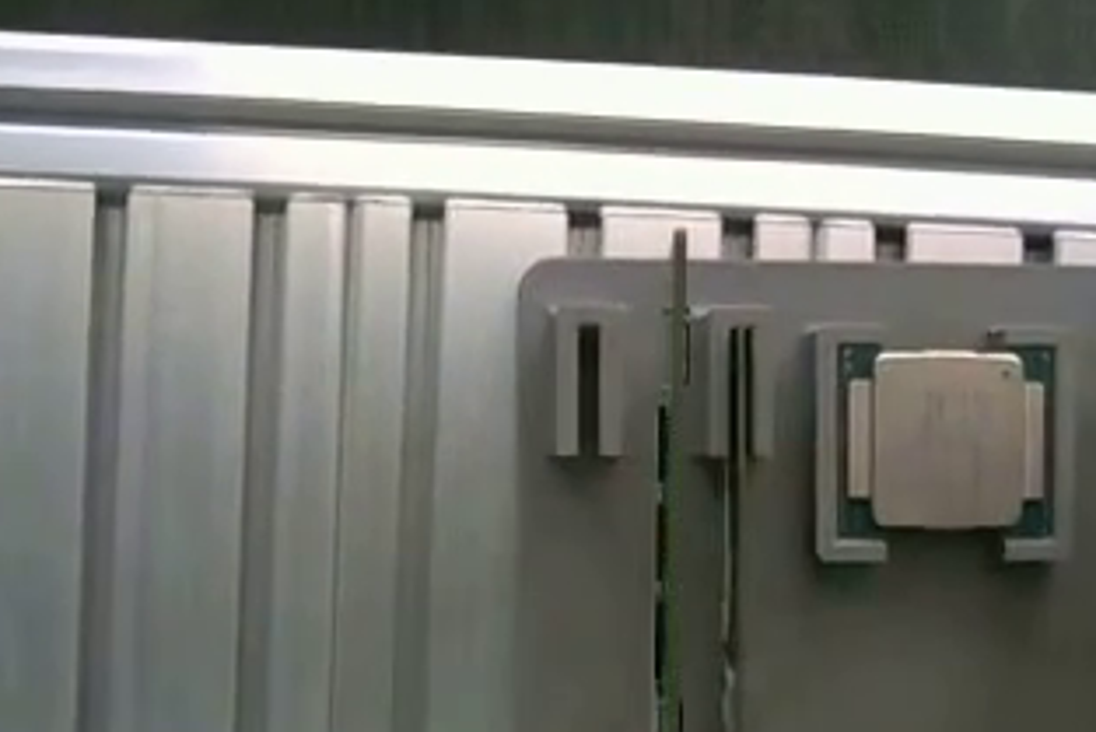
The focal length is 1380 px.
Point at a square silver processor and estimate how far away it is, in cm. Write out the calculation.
Location: (943, 408)
Edge pixels: (950, 351), (950, 527)
Span in pixels = 527 - 351 = 176 px
True span ≈ 4.3 cm
Distance from the camera = focal length * true span / span in pixels = 1380 * 4.3 / 176 = 33.7 cm
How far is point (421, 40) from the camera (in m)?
1.191
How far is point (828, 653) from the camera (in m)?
0.349
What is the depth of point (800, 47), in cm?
122.0
